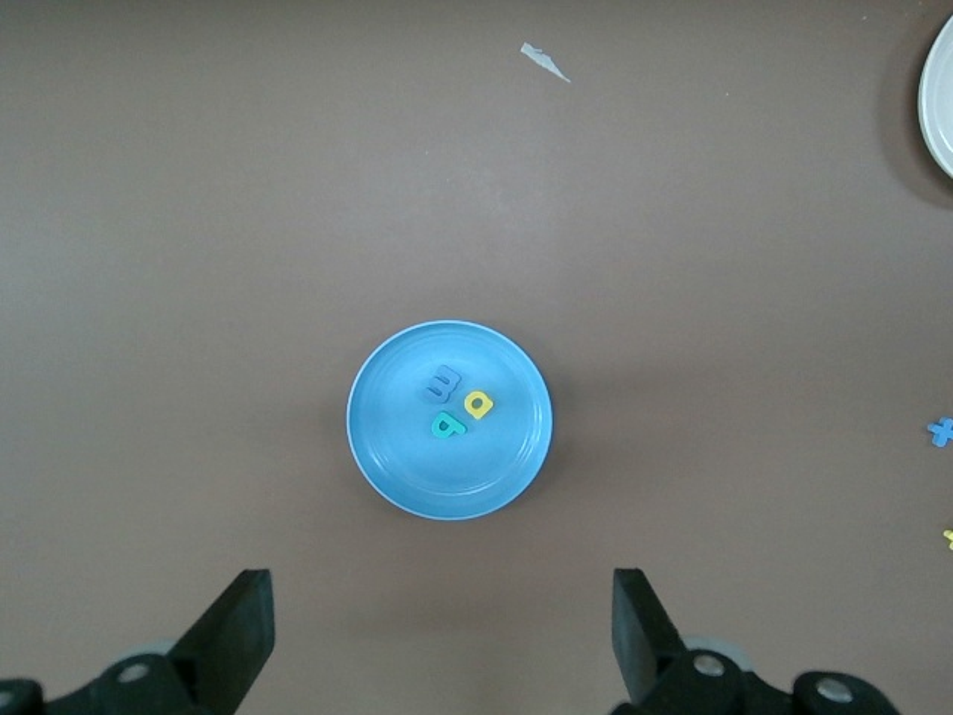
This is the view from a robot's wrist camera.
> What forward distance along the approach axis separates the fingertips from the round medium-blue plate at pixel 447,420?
403 mm
